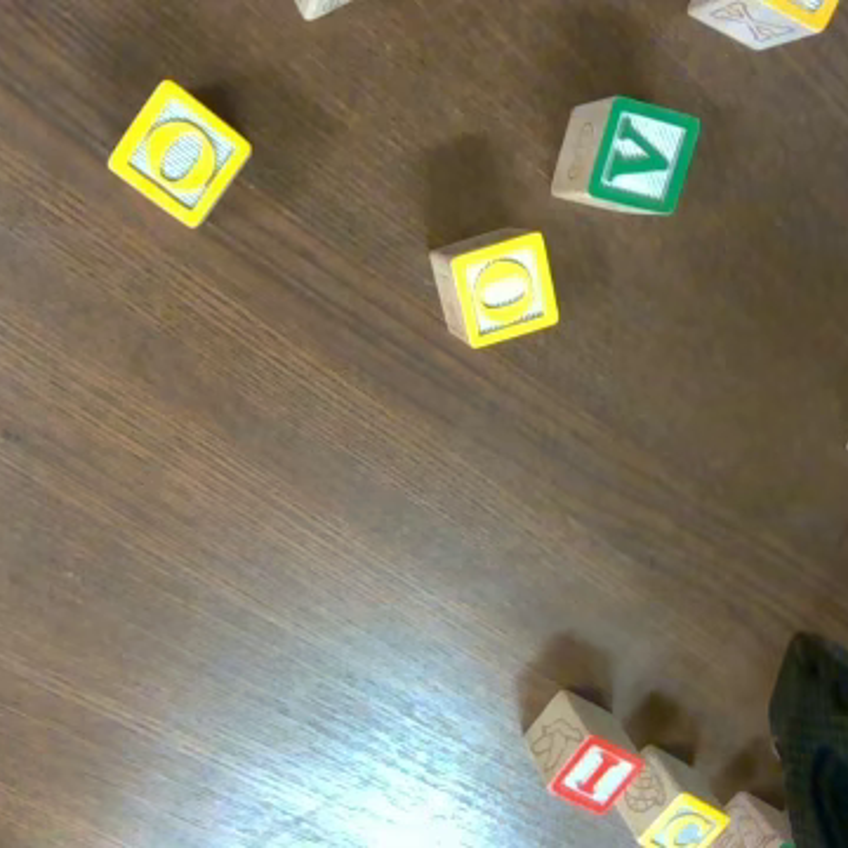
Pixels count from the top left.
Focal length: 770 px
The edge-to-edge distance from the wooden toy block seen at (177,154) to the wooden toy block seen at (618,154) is 9.9 centimetres.
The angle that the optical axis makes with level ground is 69°.
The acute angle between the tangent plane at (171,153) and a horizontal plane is 2°.
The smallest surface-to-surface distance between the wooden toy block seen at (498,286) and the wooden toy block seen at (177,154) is 6.4 centimetres.
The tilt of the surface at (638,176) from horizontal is 0°.
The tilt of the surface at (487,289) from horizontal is 0°.
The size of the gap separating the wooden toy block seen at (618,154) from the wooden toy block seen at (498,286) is 1.5 centimetres.
